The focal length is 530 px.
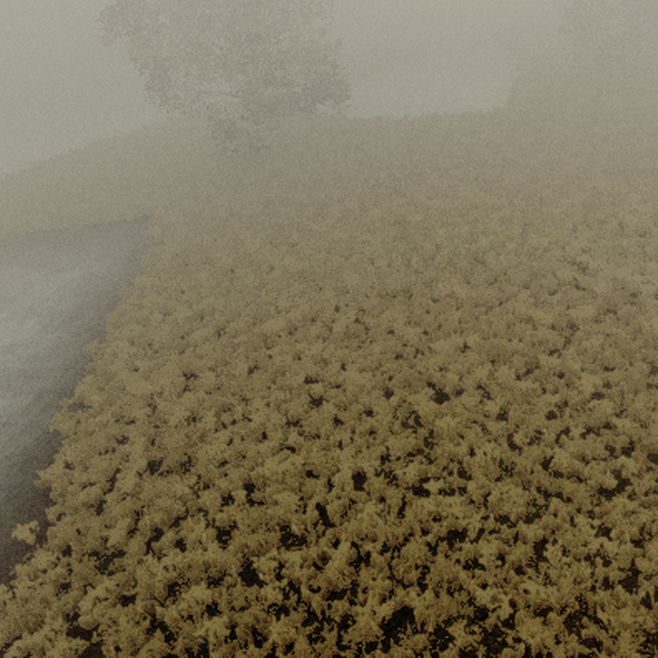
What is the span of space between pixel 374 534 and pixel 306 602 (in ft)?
5.57

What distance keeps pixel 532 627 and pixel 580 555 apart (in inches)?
68.9

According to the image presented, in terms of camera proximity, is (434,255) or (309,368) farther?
(434,255)

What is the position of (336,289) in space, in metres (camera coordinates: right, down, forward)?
(0.35, -1.50, 19.32)

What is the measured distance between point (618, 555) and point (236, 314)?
43.7ft

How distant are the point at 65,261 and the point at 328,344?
16938 millimetres

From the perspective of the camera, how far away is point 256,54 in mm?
29490

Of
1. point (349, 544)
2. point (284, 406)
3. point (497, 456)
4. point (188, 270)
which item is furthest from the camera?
point (188, 270)

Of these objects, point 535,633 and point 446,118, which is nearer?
point 535,633

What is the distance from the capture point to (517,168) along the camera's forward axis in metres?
25.1

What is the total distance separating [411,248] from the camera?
20.0 m

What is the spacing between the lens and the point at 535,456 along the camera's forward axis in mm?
11401

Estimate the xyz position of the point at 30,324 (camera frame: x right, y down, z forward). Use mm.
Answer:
(-11385, -364, 22426)

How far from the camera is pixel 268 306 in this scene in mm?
18913

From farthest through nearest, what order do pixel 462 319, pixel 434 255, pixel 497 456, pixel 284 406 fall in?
pixel 434 255
pixel 462 319
pixel 284 406
pixel 497 456

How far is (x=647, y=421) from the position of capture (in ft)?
37.1

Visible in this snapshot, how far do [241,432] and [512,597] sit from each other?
7.53 metres

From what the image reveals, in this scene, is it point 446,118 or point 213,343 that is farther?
point 446,118

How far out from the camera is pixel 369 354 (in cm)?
1595

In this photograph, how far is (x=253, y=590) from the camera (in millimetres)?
10625

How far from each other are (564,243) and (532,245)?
1180 millimetres

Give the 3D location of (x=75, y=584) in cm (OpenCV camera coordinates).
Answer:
(-480, 483, 1181)
